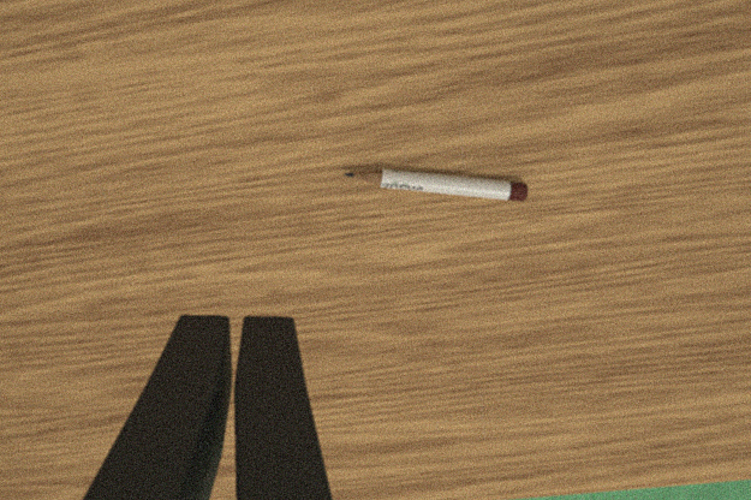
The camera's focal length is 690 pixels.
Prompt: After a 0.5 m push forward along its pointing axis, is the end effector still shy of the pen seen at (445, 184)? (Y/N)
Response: N.

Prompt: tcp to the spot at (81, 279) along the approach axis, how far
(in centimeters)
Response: 27.3 cm.

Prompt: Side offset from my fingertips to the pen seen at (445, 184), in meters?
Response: Right by 0.089 m.

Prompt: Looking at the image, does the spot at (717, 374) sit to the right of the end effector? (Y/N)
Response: Y.

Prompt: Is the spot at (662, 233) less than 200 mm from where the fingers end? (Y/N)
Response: N.

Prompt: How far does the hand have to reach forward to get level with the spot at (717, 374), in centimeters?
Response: 26.5 cm.

